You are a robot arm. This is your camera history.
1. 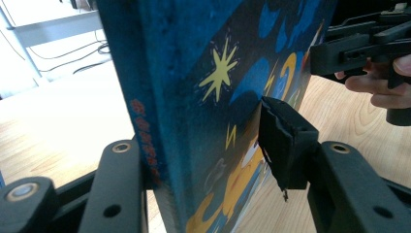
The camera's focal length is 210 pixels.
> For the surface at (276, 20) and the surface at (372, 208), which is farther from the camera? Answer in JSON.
{"answer": "surface at (276, 20)"}
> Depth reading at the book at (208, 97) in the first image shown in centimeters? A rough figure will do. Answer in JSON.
{"answer_cm": 6}
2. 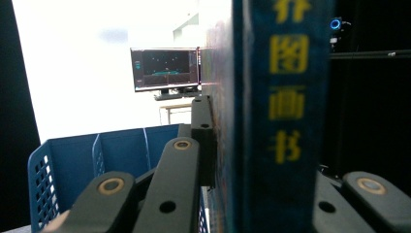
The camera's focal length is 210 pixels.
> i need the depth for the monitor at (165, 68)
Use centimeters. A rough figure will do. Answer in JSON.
{"answer_cm": 188}
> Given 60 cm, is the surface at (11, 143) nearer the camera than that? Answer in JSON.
{"answer": false}
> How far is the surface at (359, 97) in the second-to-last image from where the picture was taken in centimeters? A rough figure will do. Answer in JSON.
{"answer_cm": 38}
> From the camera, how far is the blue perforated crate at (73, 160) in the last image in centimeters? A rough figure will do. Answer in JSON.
{"answer_cm": 39}
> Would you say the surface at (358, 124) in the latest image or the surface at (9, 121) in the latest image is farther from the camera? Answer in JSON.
{"answer": "surface at (358, 124) in the latest image"}
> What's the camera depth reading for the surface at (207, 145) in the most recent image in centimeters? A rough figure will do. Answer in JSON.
{"answer_cm": 10}
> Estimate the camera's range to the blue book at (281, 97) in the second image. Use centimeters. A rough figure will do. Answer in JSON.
{"answer_cm": 4}
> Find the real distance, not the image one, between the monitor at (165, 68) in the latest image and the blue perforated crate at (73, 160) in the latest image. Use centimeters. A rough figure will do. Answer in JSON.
{"answer_cm": 158}
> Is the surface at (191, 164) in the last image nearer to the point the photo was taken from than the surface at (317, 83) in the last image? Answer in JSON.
{"answer": false}
